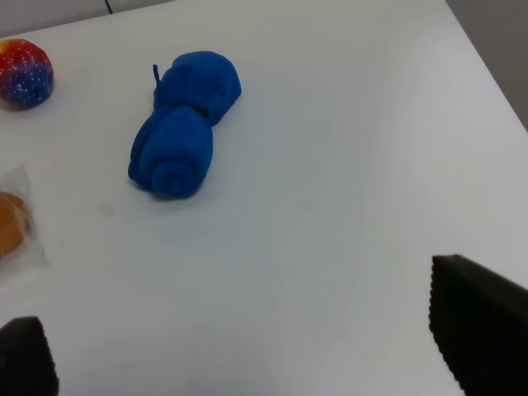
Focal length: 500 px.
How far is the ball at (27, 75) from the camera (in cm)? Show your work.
Actual span ~ 6.9 cm
Edges: (27, 40), (27, 106)
Span in pixels = 106 - 40 = 66 px
Distance = focal length * actual span / span in pixels = 500 * 6.9 / 66 = 52.3 cm
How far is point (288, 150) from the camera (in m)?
0.510
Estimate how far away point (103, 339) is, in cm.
38.6
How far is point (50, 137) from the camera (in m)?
0.528
